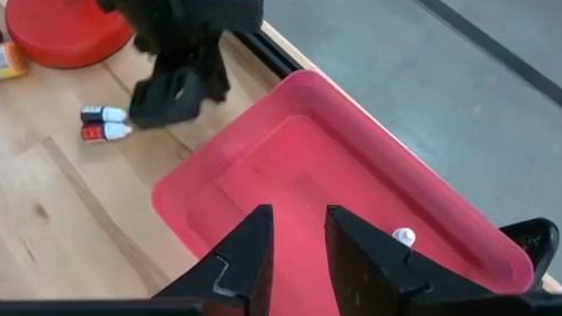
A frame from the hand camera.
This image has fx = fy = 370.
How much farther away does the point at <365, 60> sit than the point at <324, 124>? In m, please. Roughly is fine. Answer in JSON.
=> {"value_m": 1.10}
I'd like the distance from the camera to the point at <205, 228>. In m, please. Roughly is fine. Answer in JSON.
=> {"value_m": 0.35}
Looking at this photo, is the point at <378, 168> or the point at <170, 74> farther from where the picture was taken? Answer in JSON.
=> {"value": "point at <378, 168>"}
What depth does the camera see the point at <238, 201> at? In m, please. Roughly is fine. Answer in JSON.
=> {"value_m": 0.36}
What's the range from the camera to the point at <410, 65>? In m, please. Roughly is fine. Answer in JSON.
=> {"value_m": 1.49}
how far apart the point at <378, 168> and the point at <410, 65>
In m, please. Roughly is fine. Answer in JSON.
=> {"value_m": 1.26}
